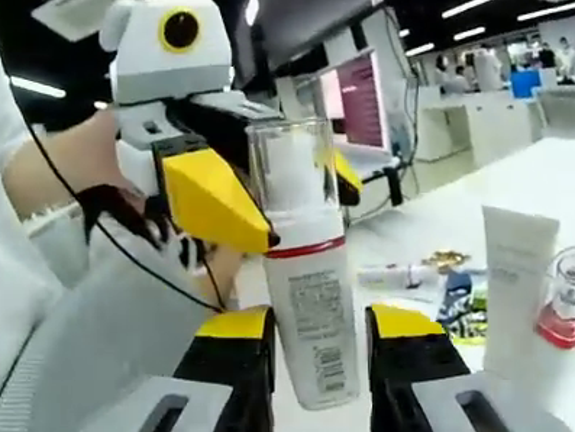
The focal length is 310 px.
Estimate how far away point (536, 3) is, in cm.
403.8
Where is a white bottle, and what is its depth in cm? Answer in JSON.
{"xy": [291, 152], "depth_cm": 9.2}
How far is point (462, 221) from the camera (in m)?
0.579
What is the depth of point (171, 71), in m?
0.160
